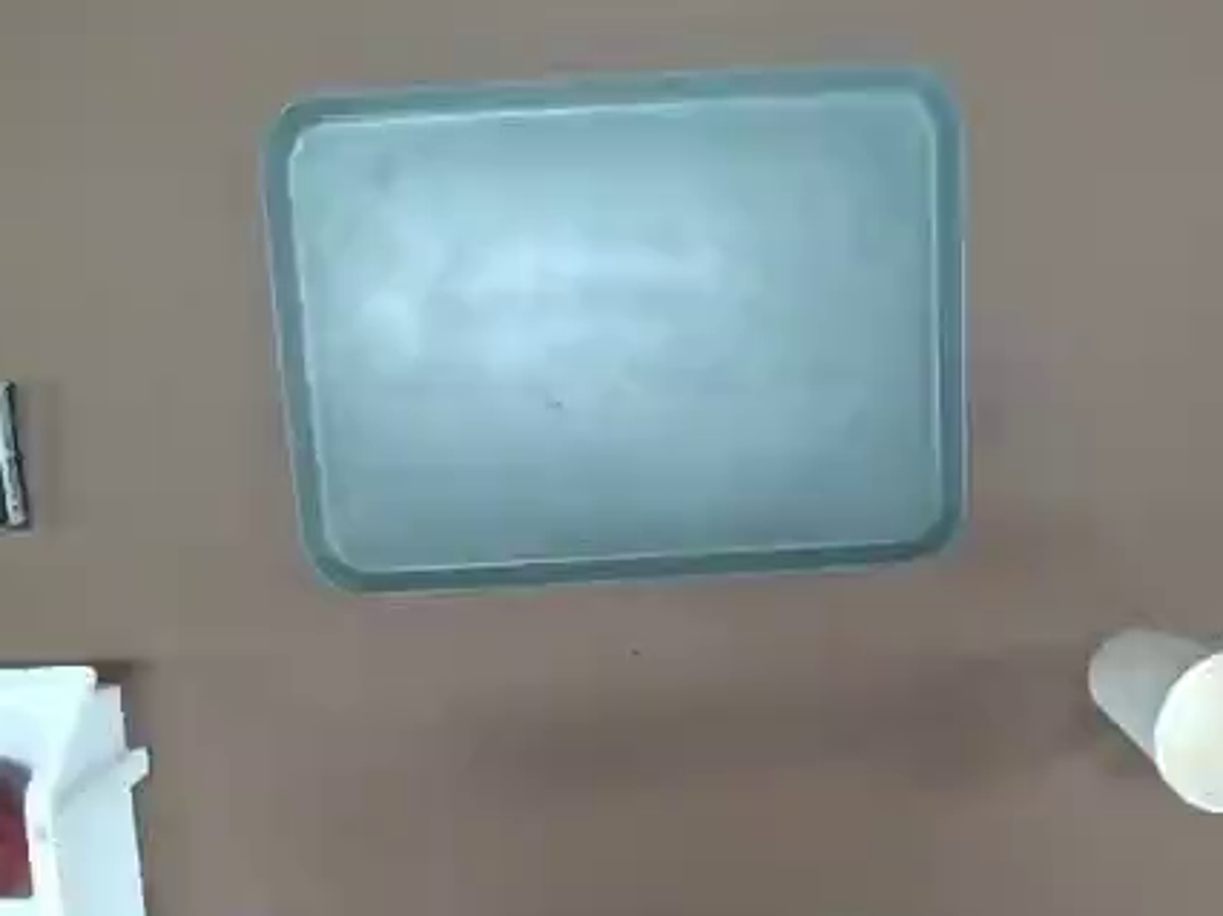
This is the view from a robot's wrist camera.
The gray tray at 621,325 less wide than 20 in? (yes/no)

yes

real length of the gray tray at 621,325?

approx. 13.8 in

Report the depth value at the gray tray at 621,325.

approx. 22.5 in

